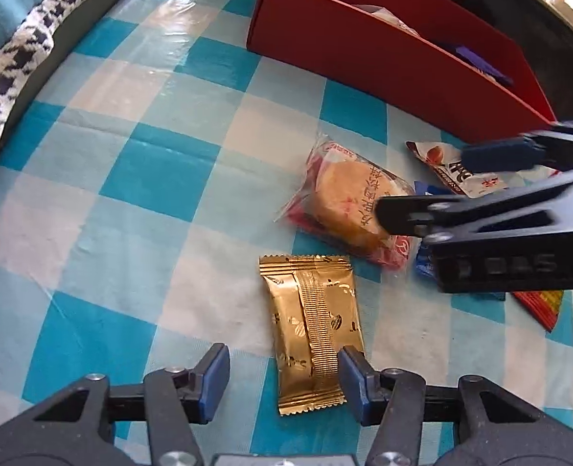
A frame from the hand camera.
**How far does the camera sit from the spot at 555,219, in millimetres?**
Maybe 87 millimetres.

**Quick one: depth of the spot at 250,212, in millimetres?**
Maybe 199 millimetres.

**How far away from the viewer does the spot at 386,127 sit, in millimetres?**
Roughly 272 millimetres from the viewpoint.

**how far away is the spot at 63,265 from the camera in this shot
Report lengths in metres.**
It's 0.155 metres away.

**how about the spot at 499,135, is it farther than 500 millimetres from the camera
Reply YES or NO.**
NO

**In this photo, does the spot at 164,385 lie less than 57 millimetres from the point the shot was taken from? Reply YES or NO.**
NO

